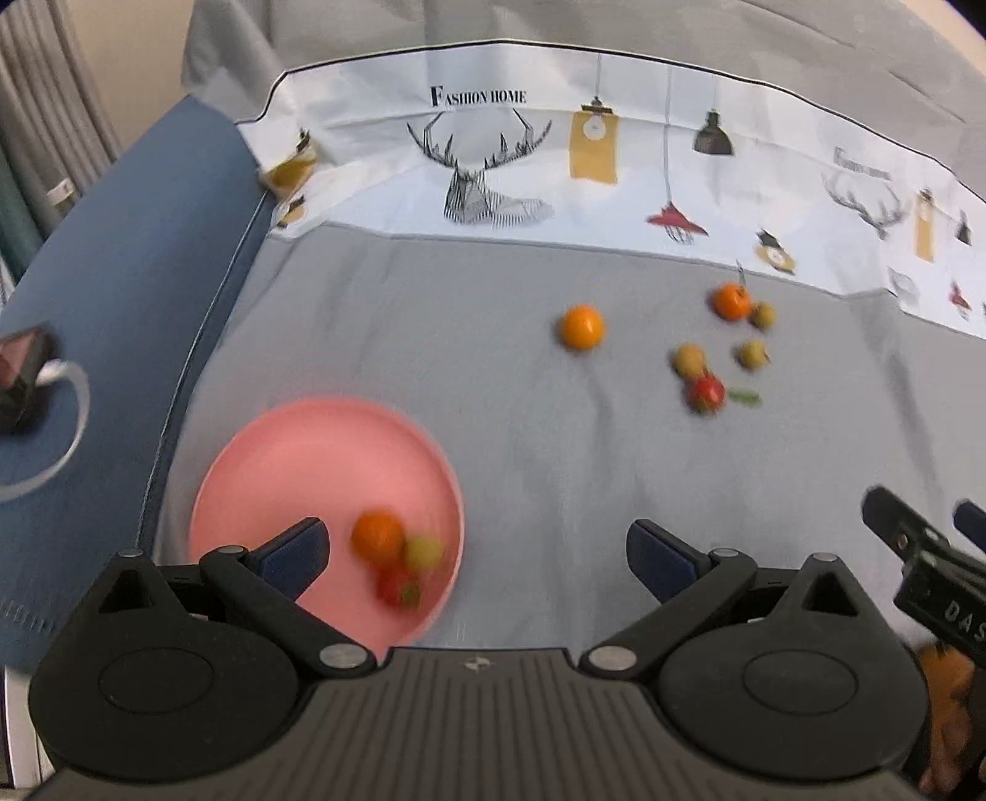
Side to side, the width of the smooth orange fruit at 378,532 is about 35 mm.
From the lens, the round orange fruit at 731,301 is about 401 mm away.
Seen from the camera, the pink plate lies at a depth of 328 mm.
